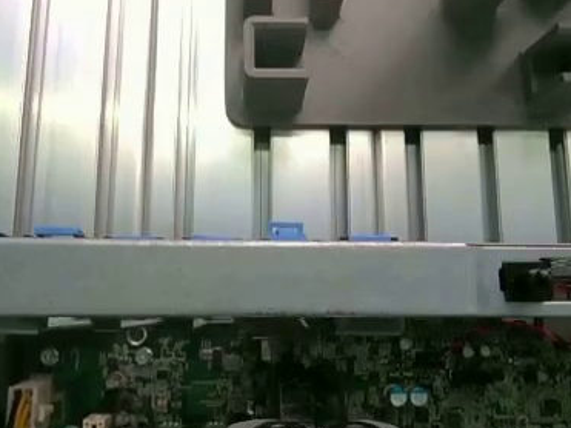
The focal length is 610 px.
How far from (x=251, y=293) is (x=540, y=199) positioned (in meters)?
0.237

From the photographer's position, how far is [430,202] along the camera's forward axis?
0.316 metres

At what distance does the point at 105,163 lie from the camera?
30.5cm

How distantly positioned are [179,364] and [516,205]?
0.622 feet

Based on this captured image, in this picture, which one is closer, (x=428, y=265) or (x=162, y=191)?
(x=428, y=265)

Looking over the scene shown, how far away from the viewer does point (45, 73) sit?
12.19 inches

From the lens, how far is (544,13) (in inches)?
13.08

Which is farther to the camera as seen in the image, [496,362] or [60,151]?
[60,151]

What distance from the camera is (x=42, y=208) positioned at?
298 mm

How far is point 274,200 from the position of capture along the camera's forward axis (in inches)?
12.16

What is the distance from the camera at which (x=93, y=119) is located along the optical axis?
308 mm

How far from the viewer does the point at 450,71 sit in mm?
323

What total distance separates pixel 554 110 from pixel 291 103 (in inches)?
5.57

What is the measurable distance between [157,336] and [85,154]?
0.328 feet

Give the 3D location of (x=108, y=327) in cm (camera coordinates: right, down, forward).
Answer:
(-7.9, 5.0, 27.1)

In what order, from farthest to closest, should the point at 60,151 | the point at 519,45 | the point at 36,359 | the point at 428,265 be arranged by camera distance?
the point at 519,45, the point at 60,151, the point at 36,359, the point at 428,265

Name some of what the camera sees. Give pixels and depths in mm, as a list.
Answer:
- green motherboard [248,385]: 275 mm

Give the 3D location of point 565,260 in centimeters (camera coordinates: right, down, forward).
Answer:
(6.5, 1.1, 14.1)
